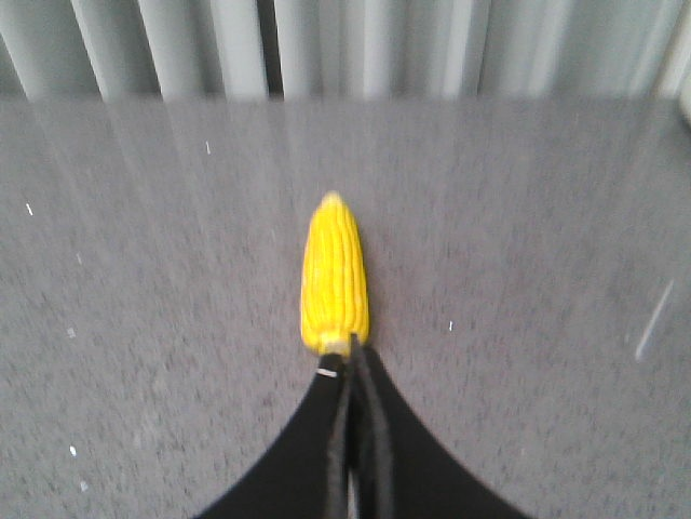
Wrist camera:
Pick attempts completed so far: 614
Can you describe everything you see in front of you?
I see a yellow object that looks like a toy ear of corn lying on a dark grey speckled surface. A dark gripper reaches in from the bottom of the view, with its tip near the corn. Along the top there is a pale, ridged or pleated background.
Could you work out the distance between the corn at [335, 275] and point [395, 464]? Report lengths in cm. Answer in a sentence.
It comes to 33.1 cm.
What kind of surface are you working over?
It's a dark grey surface with light speckles.
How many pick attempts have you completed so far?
I have completed 614 pick attempts so far.
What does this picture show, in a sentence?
It shows a dark gripper near a yellow, corn-like object on a grey speckled surface.
